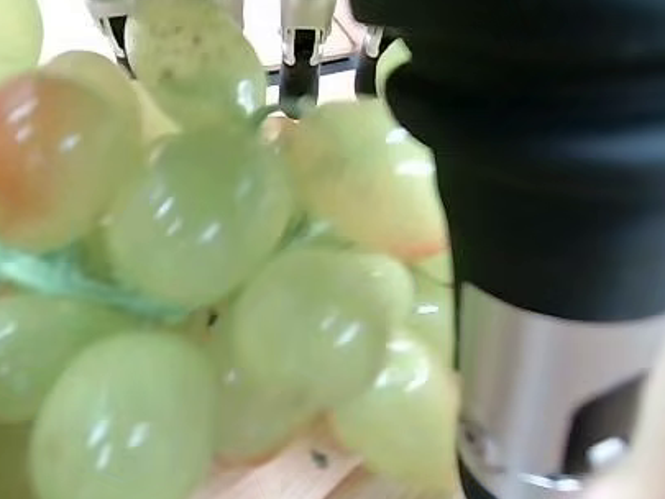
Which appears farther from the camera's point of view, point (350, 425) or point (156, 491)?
point (350, 425)

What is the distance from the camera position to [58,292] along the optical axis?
0.108 metres

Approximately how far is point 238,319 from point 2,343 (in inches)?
1.92

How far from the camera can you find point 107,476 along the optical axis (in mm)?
84

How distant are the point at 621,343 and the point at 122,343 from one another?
81 mm

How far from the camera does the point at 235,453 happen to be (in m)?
0.115

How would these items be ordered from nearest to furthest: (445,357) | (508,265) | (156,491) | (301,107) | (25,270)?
(508,265) < (156,491) < (25,270) < (445,357) < (301,107)

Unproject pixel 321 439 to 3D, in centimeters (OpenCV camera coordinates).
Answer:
(-0.4, 5.6, 15.0)

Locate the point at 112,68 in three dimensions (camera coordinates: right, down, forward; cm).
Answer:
(-4.9, -4.0, 11.2)

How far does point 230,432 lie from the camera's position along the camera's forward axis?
0.112 meters

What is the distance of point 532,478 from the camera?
3.14 inches

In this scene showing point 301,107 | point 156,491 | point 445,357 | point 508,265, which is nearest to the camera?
point 508,265

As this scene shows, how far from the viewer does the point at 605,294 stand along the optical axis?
63 millimetres

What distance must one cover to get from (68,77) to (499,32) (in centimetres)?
8.5

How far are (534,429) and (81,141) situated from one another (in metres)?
0.092

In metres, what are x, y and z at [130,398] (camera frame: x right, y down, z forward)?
(-0.036, 0.026, 0.088)

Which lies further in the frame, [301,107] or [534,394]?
[301,107]

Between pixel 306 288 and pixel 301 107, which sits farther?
pixel 301 107

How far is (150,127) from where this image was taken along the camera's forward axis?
0.380 ft

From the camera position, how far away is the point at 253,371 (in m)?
0.109

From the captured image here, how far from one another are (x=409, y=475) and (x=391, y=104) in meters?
0.103

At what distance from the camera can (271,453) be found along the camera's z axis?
0.121 meters

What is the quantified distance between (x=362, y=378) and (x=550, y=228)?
0.066m
